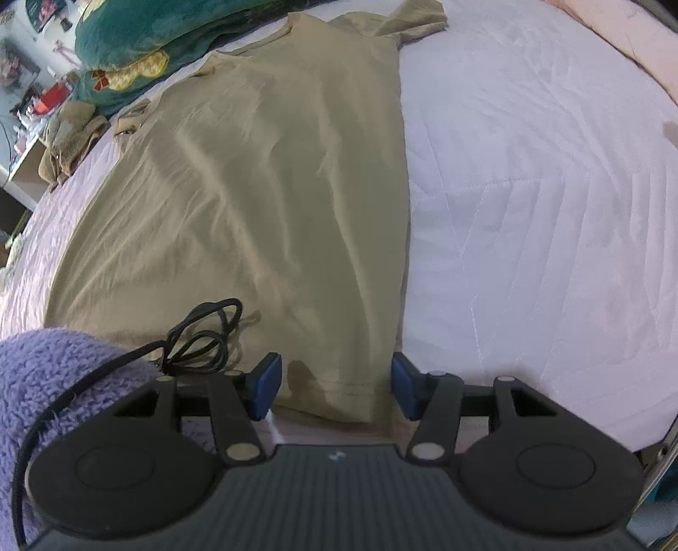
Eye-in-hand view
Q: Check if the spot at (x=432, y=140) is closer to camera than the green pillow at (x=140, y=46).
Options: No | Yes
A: Yes
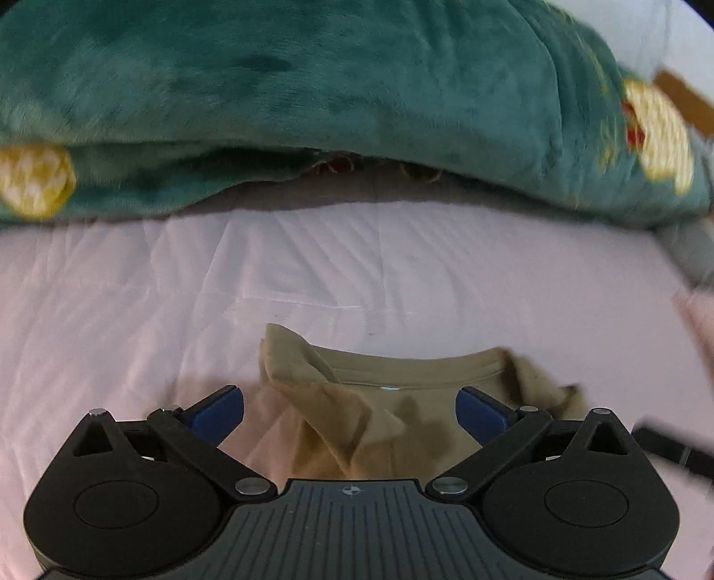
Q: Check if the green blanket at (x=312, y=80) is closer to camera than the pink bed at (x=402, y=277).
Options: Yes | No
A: Yes
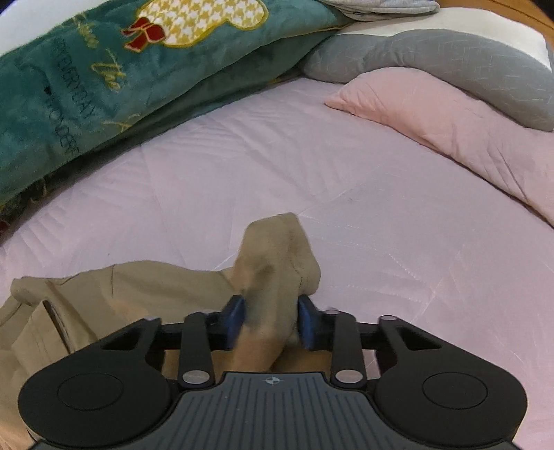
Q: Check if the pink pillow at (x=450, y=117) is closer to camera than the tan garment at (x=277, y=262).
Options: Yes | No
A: No
